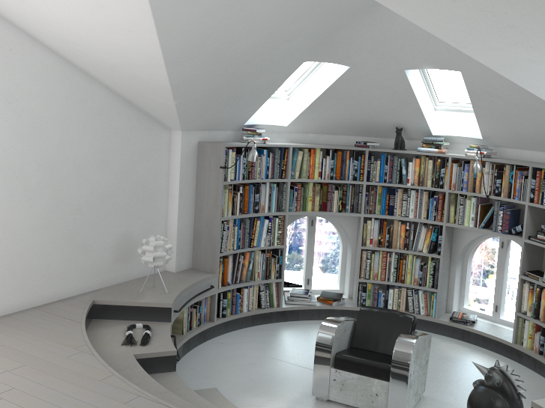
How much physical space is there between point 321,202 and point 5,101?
3809mm

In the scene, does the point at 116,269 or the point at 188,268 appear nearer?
the point at 116,269

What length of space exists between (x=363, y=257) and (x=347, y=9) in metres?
3.26

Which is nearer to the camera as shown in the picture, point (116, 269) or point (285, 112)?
point (116, 269)

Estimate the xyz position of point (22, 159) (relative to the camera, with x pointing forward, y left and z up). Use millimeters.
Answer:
(5315, 1996, 355)

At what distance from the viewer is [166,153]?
22.2ft

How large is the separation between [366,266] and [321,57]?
107 inches

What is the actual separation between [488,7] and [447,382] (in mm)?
4181

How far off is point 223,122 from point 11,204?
2.47 m

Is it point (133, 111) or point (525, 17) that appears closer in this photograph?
point (525, 17)

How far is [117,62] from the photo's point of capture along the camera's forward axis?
527 centimetres

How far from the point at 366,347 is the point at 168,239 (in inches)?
92.5

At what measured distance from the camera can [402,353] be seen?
5422 millimetres

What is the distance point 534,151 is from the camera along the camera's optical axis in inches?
277

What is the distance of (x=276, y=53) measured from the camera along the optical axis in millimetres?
5795

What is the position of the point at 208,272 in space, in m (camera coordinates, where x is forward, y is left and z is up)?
(7.03, 0.67, -0.72)

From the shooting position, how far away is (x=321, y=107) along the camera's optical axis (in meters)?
7.30

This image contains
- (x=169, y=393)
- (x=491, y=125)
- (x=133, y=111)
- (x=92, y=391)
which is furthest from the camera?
(x=491, y=125)

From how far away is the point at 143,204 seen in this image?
6.59 metres

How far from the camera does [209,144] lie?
271 inches

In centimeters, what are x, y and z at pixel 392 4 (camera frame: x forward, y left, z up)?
(332, -61, 102)

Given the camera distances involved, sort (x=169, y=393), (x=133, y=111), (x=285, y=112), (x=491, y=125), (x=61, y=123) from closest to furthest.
(x=169, y=393) → (x=61, y=123) → (x=133, y=111) → (x=491, y=125) → (x=285, y=112)

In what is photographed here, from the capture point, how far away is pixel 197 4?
4.34 metres
